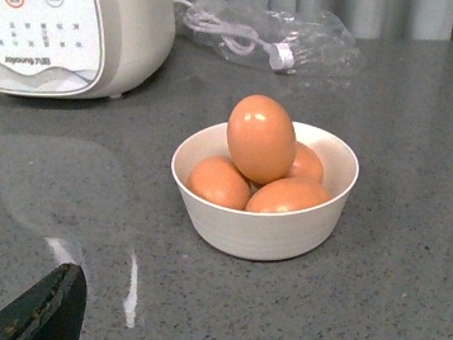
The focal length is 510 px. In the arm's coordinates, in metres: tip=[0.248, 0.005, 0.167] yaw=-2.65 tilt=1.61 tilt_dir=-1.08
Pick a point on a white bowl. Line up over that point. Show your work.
White bowl: pixel (264, 228)
Where the gripper would land: below the picture
Gap right in the picture ~ 0.003 m
Gap up in the picture ~ 0.156 m
Picture right, in the arm's axes = (cos(yaw), sin(yaw)) = (cos(-2.65), sin(-2.65)) = (-0.882, -0.472)
Picture up, in the arm's axes = (-sin(yaw), cos(yaw)) = (0.472, -0.882)
Move = gap right * picture right + gap up * picture up = 0.003 * (-0.882, -0.472) + 0.156 * (0.472, -0.882) = (0.071, -0.139) m
Target = tip + move = (0.248, 0.005) + (0.071, -0.139) = (0.319, -0.134) m
Distance to move = sqrt(0.071**2 + (-0.139)**2) = 0.156 m
Lined up before moving (within 0.02 m)? 0.156 >= 0.02, so no
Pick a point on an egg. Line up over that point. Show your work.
Egg: pixel (260, 138)
Where the gripper would land: below the picture
Gap right in the picture ~ 0.002 m
Gap up in the picture ~ 0.195 m
Picture right, in the arm's axes = (cos(yaw), sin(yaw)) = (cos(-2.65), sin(-2.65)) = (-0.882, -0.472)
Picture up, in the arm's axes = (-sin(yaw), cos(yaw)) = (0.472, -0.882)
Move = gap right * picture right + gap up * picture up = 0.002 * (-0.882, -0.472) + 0.195 * (0.472, -0.882) = (0.090, -0.173) m
Target = tip + move = (0.248, 0.005) + (0.090, -0.173) = (0.338, -0.168) m
Distance to move = sqrt(0.090**2 + (-0.173)**2) = 0.195 m
Lined up before moving (within 0.02 m)? 0.195 >= 0.02, so no
